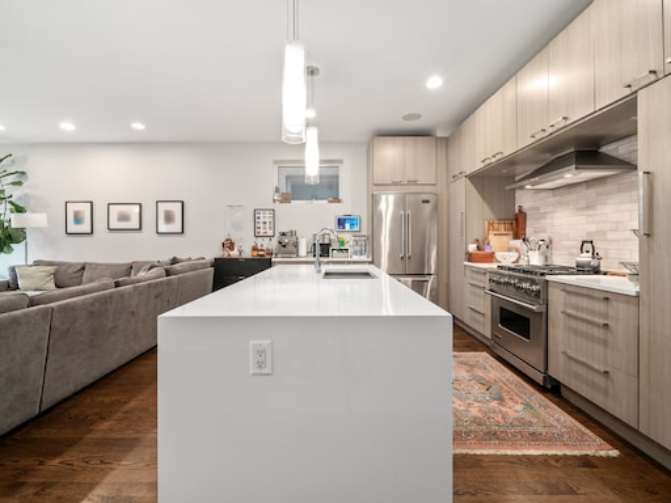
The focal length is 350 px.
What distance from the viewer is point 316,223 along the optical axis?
5.71 m

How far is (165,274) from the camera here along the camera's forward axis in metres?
3.95

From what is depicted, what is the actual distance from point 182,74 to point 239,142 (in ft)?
7.57

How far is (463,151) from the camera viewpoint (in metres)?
4.21

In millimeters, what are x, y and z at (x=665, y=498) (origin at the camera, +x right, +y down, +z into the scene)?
(1444, 1080, 1527)

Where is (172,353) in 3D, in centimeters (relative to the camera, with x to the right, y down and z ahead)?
(-54, 33, 115)

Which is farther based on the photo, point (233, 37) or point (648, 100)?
point (233, 37)

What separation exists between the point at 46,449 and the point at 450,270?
169 inches

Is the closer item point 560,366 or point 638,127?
point 638,127

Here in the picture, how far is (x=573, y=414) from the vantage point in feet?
7.44

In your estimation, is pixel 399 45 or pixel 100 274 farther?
pixel 100 274

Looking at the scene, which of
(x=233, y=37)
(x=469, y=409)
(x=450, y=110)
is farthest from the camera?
(x=450, y=110)

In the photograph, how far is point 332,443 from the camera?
45.8 inches

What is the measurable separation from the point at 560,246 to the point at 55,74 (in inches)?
204

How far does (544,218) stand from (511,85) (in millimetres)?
1416

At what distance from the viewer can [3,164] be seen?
5.62 m

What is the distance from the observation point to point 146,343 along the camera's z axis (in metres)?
3.45

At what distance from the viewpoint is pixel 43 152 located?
5.66m

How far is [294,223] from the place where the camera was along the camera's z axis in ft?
18.8

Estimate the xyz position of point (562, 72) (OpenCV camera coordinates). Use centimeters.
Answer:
(156, -123, 235)

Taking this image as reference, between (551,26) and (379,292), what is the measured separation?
257cm

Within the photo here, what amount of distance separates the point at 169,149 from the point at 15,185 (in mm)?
2400

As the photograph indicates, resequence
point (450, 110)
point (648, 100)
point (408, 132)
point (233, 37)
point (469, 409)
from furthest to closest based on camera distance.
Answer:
point (408, 132) → point (450, 110) → point (233, 37) → point (469, 409) → point (648, 100)
